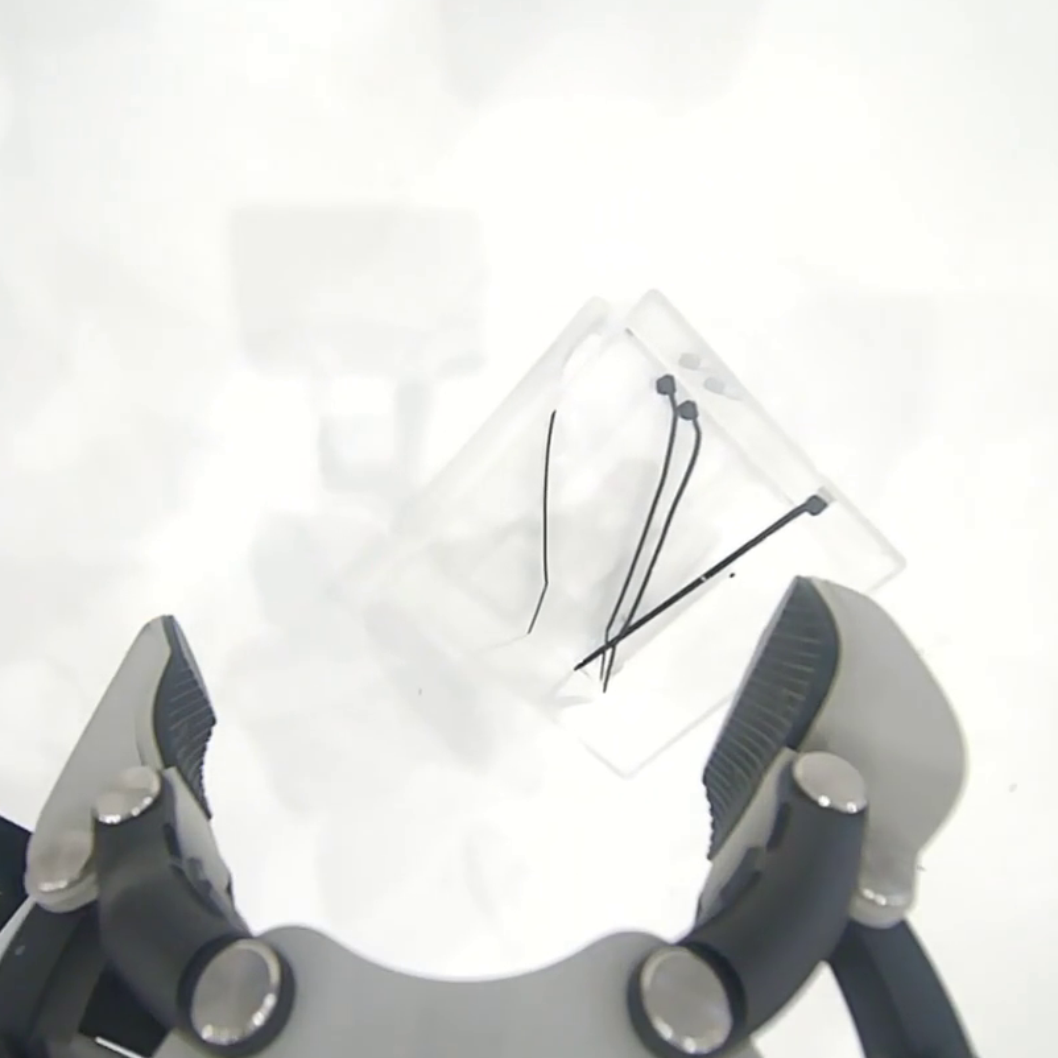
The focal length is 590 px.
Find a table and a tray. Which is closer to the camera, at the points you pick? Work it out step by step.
Table: at (891, 191), depth ≈ 14.8 cm
Tray: at (455, 546), depth ≈ 18.9 cm
Compare the depths: 14.8 < 18.9
Closer to the camera: table
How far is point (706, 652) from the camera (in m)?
0.202
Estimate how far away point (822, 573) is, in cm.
18.9
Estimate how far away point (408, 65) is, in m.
0.141
